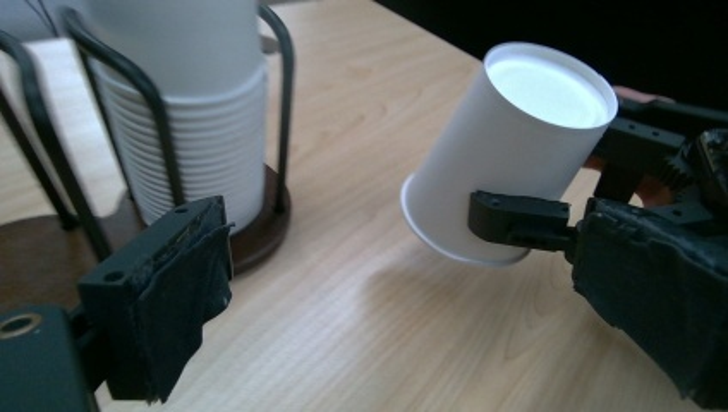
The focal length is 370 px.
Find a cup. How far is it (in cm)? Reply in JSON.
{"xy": [534, 114], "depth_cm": 14.3}
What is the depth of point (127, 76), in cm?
13.0
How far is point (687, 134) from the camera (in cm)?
17.9
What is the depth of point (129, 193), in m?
0.233
